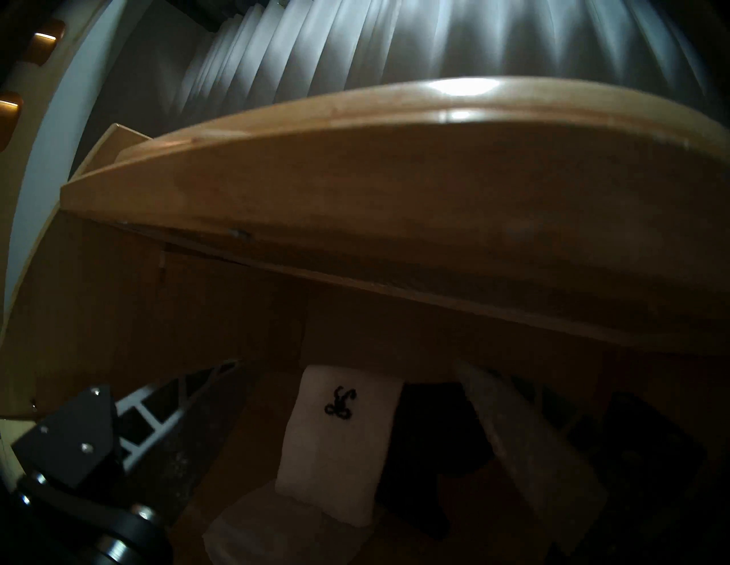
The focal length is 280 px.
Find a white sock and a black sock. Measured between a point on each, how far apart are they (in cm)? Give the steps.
White sock: pixel (335, 445), depth ~ 16.2 cm
Black sock: pixel (430, 435), depth ~ 16.2 cm
Gap across the image ~ 5.9 cm
Depth gap = 16.2 - 16.2 = 0.0 cm
Total distance = sqrt(gap across the image**2 + depth gap**2) = sqrt(5.9**2 + 0.0**2) = 5.9 cm
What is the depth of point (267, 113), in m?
0.098
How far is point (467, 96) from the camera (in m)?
0.063
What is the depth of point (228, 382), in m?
0.083
